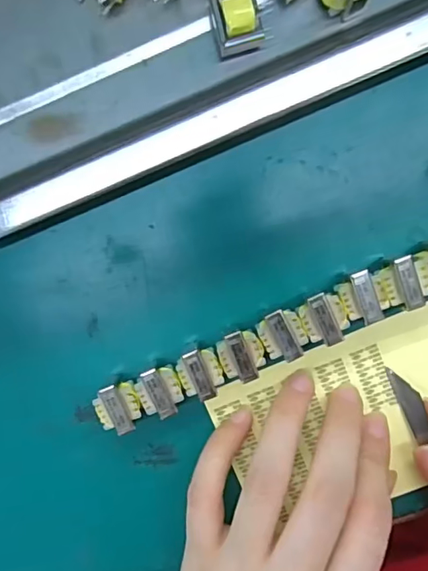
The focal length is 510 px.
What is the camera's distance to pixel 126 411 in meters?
0.197

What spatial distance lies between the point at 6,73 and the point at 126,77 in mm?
48

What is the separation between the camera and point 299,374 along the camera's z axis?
214 millimetres

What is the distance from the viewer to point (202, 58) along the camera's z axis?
8.22 inches

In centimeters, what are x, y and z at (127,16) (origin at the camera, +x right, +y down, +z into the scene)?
(-3.4, -10.4, 20.7)

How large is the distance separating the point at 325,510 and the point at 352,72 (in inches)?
6.09

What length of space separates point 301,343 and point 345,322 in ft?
0.060

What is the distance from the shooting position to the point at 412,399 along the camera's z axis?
8.45 inches

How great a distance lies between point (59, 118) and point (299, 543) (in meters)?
0.184

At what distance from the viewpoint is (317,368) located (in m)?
0.217

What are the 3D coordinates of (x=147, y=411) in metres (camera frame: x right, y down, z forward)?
(-0.027, 0.050, 0.198)

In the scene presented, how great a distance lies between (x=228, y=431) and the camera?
0.673 ft

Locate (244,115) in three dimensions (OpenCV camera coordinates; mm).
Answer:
(11, -61, 192)

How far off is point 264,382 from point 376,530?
70 millimetres

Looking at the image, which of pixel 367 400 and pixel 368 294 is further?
pixel 367 400

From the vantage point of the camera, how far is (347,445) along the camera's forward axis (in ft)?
0.623

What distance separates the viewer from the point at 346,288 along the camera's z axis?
0.197 m

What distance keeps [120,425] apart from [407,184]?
0.149 metres

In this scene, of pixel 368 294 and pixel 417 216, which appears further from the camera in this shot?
pixel 417 216

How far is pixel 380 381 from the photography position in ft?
0.712

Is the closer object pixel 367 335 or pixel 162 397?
pixel 162 397
